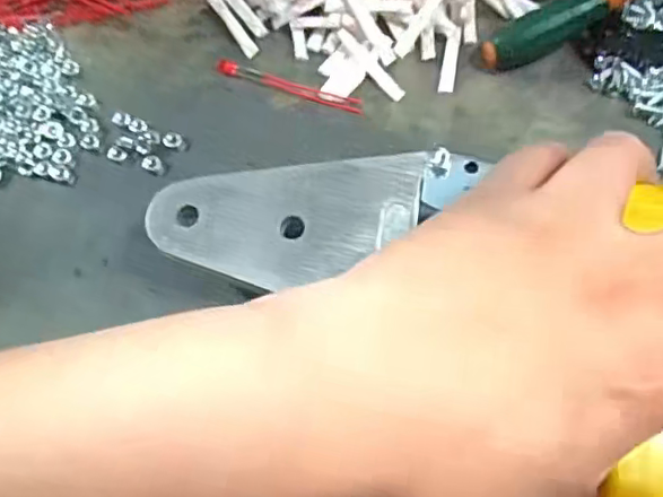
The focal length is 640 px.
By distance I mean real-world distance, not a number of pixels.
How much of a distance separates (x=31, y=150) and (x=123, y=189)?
42 millimetres

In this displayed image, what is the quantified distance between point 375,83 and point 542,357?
0.152m

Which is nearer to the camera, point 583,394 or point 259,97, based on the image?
point 583,394

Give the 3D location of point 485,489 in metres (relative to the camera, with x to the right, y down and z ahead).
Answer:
(0.037, 0.058, 0.153)

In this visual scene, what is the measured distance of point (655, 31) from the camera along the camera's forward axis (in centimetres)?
26.0

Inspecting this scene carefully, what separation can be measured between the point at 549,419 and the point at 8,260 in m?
0.201

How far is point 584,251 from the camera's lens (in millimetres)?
164

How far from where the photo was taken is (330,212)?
0.718 feet

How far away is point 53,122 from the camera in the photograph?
260mm

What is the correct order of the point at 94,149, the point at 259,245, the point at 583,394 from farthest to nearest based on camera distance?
the point at 94,149 → the point at 259,245 → the point at 583,394

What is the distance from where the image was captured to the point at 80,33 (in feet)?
0.909

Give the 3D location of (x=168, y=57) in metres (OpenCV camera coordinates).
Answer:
(-0.070, -0.082, 0.275)

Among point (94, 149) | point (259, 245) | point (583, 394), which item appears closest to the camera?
point (583, 394)

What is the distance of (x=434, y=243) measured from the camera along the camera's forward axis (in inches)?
6.75

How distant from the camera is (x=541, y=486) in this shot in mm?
155

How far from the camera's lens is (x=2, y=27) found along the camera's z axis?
0.898ft

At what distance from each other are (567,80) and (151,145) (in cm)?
17.4

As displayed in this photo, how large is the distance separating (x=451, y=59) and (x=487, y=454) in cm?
17.4

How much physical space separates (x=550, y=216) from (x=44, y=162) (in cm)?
19.4

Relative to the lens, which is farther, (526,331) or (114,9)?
(114,9)

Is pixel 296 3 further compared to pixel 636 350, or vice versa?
pixel 296 3

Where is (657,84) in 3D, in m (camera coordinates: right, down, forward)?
(0.131, -0.066, 0.258)

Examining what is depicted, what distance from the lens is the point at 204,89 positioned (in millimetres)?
270
